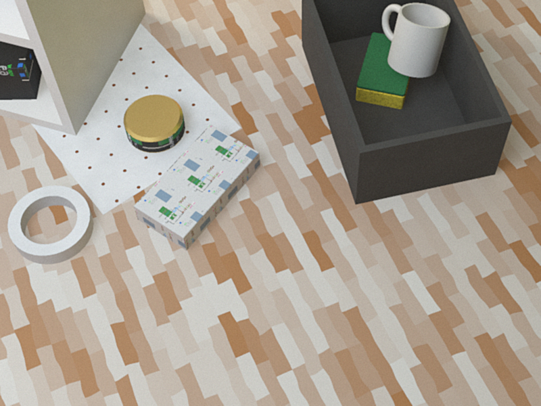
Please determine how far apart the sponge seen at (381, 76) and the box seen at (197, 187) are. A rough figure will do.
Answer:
0.3 metres
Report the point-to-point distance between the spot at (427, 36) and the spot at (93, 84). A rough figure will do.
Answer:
0.5 metres
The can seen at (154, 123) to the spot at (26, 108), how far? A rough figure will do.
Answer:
0.2 metres
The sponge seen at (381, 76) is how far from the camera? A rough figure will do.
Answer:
1.3 metres
